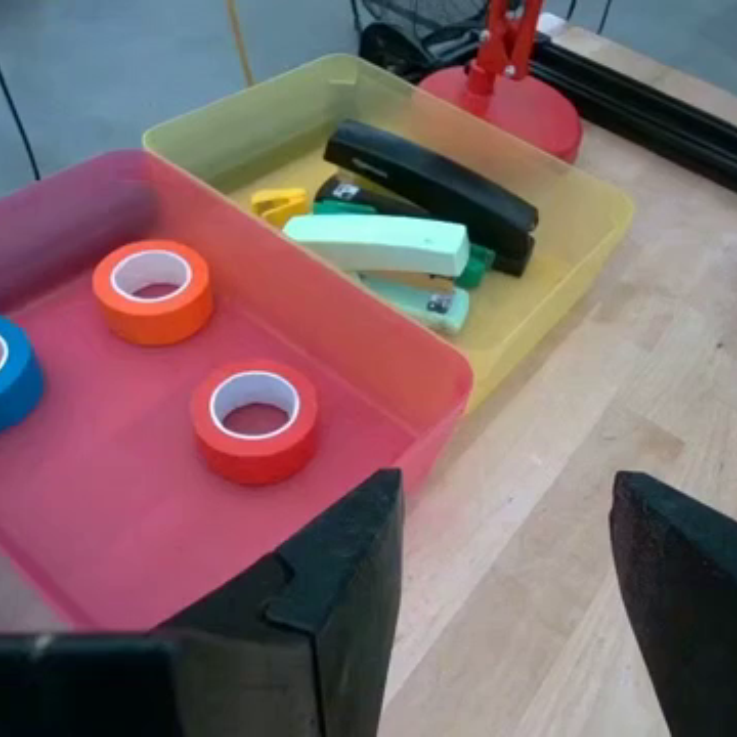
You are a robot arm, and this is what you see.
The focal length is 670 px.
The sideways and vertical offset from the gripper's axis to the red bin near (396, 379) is 35 mm left and 65 mm down.
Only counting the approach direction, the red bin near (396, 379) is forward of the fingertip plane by 229 mm.
